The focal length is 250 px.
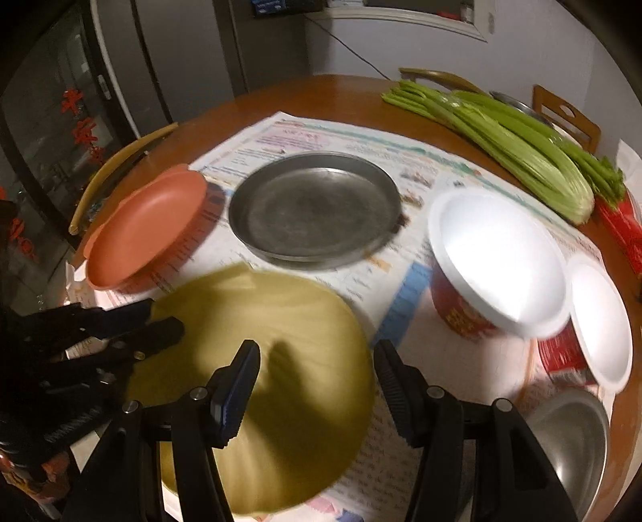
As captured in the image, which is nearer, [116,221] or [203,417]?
[203,417]

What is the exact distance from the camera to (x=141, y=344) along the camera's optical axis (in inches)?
4.18

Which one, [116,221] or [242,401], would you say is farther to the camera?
[116,221]

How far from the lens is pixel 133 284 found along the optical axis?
0.589ft

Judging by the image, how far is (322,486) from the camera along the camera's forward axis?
0.305ft

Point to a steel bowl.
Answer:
(570, 438)

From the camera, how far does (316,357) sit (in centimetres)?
12.7

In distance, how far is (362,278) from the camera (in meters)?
0.16

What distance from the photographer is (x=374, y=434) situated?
0.366 feet

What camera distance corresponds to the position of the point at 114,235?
0.662 feet

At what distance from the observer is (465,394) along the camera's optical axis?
116 mm

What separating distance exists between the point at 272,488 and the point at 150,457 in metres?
0.07

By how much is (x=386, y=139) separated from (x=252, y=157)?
0.555ft

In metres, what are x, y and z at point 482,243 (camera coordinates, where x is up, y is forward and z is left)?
(0.026, 0.144, -0.115)

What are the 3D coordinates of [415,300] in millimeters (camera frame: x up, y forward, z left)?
(-13, 150, -62)

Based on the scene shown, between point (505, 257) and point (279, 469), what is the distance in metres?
0.20

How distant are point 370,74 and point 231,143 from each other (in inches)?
46.27

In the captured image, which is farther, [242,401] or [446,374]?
[446,374]
